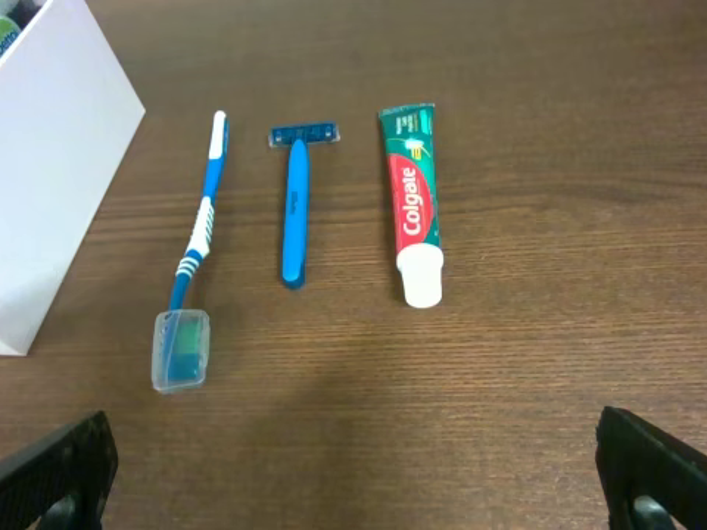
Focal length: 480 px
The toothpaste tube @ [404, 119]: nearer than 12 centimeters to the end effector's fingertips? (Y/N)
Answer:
N.
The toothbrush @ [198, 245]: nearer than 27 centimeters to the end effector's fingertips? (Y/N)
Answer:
Y.
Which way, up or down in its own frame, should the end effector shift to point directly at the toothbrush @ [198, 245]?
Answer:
Down.
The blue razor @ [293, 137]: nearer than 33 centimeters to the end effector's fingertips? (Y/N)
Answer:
Y.
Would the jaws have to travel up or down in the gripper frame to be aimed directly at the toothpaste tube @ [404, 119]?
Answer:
Up.
